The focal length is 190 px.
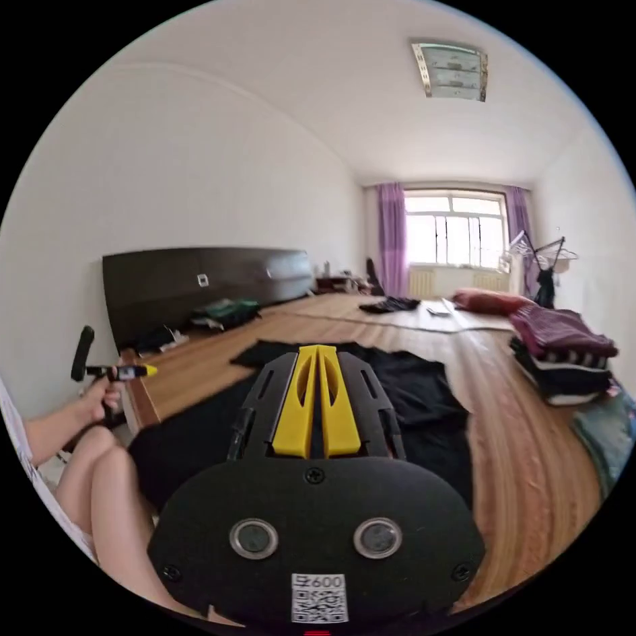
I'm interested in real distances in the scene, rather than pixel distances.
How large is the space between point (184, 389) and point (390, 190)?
17.769 ft

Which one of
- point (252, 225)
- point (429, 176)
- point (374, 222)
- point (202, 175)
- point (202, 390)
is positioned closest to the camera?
point (202, 390)

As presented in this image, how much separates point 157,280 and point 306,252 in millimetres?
2043

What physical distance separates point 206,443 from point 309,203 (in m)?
3.136

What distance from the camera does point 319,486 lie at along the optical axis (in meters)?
0.039

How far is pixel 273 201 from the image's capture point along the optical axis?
207.7cm

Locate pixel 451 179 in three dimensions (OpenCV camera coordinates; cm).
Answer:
(306.1, -319.3, 302.0)

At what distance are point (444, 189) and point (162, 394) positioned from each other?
222.91 inches

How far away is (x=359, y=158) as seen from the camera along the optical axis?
3000mm

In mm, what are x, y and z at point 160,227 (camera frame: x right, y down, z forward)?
(-1246, -732, 1090)

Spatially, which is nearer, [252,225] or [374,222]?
[252,225]

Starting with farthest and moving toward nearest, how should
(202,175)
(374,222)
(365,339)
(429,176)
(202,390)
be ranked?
(374,222), (429,176), (202,175), (365,339), (202,390)

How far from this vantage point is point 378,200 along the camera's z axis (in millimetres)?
4231

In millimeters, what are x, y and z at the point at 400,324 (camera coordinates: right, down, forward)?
(486, 37, 1060)

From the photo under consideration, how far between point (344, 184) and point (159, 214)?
146.49 inches

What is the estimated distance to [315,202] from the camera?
2.789m

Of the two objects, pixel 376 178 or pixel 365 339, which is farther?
pixel 376 178

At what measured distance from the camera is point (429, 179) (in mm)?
3328

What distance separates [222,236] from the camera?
5.264 feet

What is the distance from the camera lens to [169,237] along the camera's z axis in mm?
1180

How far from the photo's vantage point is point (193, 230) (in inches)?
53.05

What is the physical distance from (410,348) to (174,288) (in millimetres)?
1671
